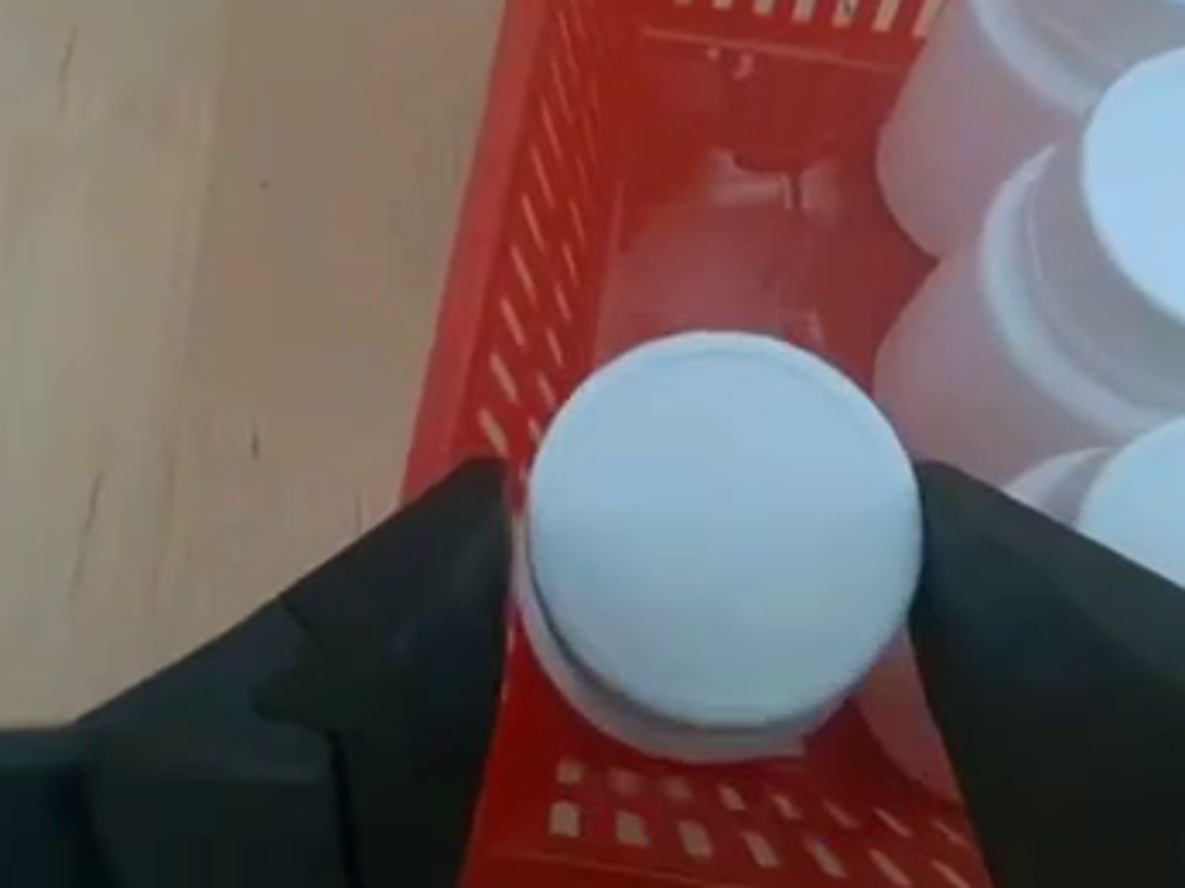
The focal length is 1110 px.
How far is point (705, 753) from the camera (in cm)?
9.9
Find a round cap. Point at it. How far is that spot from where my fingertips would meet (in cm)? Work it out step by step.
Where the fingertips would meet: pixel (702, 546), depth ≈ 10.9 cm
Round cap: pixel (722, 479), depth ≈ 9.8 cm
Forward = object depth − fingertip depth = 9.8 − 10.9 = -1.1 cm
Right of the fingertips ≈ 0.1 cm
Down from the fingertips ≈ -0.8 cm
Total distance = √(forward² + right² + down²) = √((-1.1)² + 0.1² + (-0.8)²) = 1.4 cm
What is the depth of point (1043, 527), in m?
0.091
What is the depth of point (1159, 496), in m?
0.097
